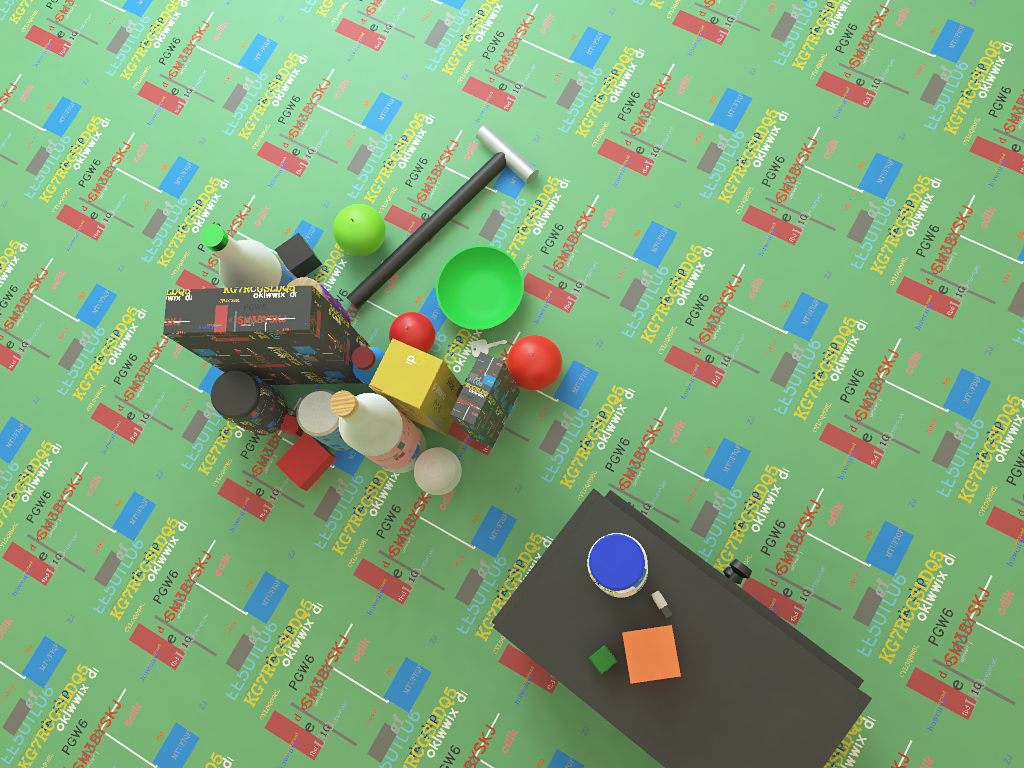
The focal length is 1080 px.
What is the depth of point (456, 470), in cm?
149.9
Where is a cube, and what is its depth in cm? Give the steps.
Pixel: (651, 654)
Endpoints: (647, 629), (655, 679)
Size in pixels = sqrt((655 - 647)**2 + (679 - 629)**2) = 51 px
Real size ~ 5.2 cm
Depth = focal length * real size / size in pixels = 1080 * 5.2 / 51 = 110.1 cm
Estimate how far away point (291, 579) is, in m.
1.543
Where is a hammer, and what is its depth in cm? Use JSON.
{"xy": [448, 210], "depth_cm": 161.7}
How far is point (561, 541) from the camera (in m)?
1.241
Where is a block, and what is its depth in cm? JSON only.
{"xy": [298, 256], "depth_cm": 160.9}
